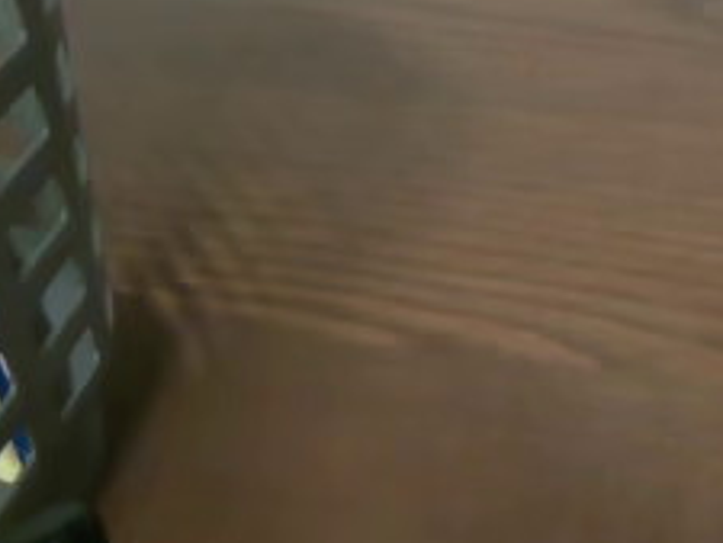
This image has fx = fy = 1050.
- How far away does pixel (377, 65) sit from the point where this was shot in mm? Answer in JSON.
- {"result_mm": 479}
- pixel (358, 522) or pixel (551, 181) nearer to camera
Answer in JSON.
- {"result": "pixel (358, 522)"}
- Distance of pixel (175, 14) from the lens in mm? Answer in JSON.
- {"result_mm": 537}
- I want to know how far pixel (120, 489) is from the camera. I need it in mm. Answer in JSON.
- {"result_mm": 317}
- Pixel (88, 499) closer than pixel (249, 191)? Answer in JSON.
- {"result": true}
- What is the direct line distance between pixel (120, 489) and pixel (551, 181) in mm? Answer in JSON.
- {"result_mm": 185}
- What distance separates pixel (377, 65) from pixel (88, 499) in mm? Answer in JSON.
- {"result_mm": 239}
